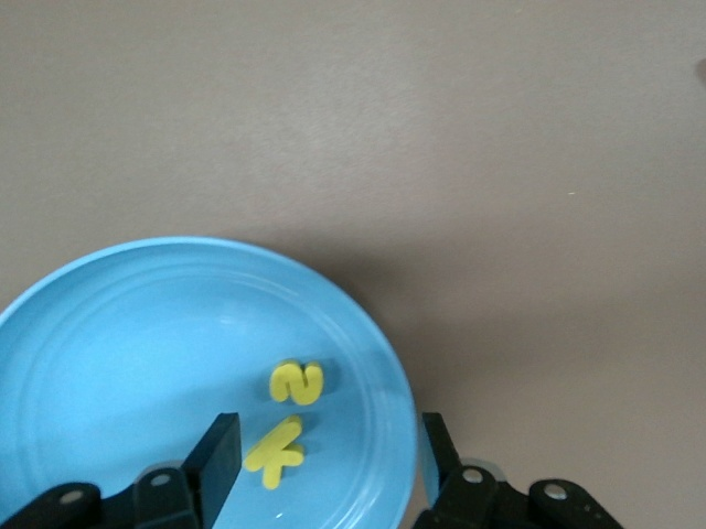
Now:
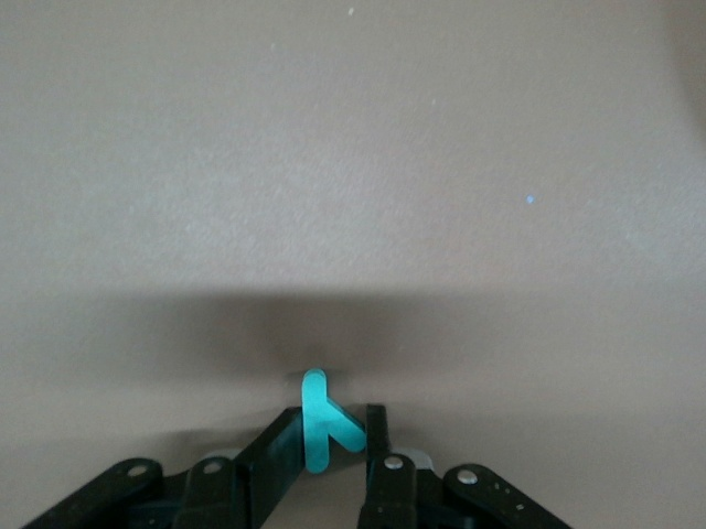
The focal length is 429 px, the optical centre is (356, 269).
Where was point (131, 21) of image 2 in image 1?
out of view
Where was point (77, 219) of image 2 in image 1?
out of view
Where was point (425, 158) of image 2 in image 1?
out of view
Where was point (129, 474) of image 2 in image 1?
on the gripper
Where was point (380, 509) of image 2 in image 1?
on the gripper
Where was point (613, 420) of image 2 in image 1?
out of view
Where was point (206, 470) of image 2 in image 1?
on the gripper
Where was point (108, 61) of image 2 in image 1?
out of view
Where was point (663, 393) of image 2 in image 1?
out of view
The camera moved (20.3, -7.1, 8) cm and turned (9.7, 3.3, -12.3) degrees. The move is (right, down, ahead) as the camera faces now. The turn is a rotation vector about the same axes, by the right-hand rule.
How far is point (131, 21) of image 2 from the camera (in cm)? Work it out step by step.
Same point in image 1: out of view, so can't triangulate
Depth by eye ~ 14.7 cm
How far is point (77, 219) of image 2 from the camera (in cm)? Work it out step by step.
Same point in image 1: out of view, so can't triangulate
Depth by eye ~ 14.4 cm
